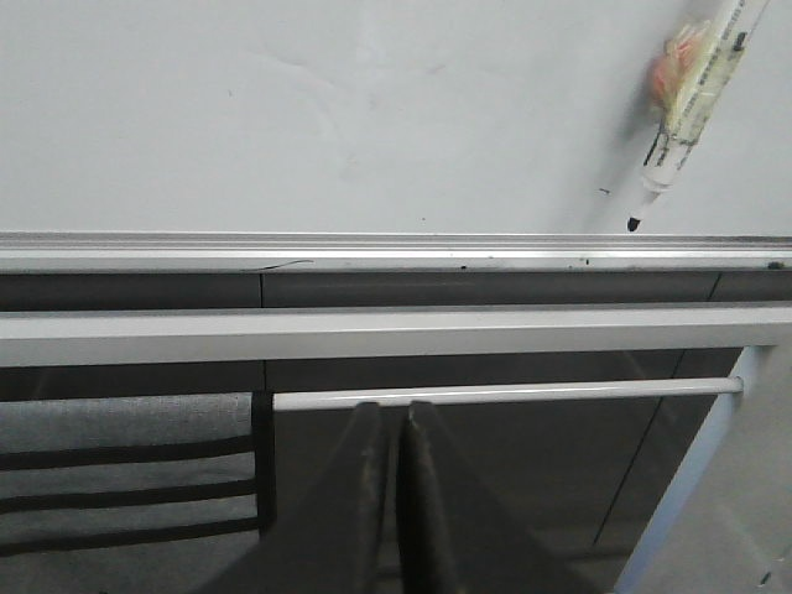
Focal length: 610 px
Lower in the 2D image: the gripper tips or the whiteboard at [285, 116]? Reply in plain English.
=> In the 2D image, the gripper tips appear lower than the whiteboard at [285, 116].
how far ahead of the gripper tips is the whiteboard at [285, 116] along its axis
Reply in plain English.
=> The axial distance from the jaws to the whiteboard is 0.151 m.
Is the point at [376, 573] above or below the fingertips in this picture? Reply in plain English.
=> In the picture, the point at [376, 573] is below the fingertips.
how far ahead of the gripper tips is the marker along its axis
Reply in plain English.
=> The axial distance from the jaws to the marker is 0.153 m.
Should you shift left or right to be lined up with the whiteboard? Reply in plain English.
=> The side of the gripper that the whiteboard is on is the left.
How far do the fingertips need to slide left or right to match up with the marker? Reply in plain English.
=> To be in line with the marker, the fingertips should slide 0.127 m to the right.
